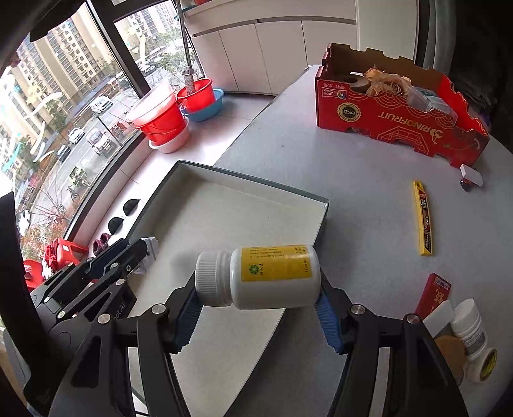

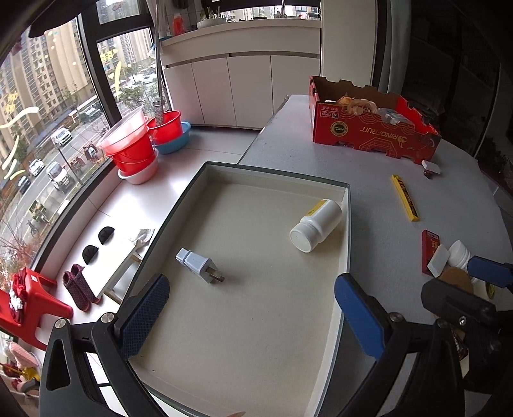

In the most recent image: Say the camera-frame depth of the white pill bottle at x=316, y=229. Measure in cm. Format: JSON {"estimate_cm": 19.5}
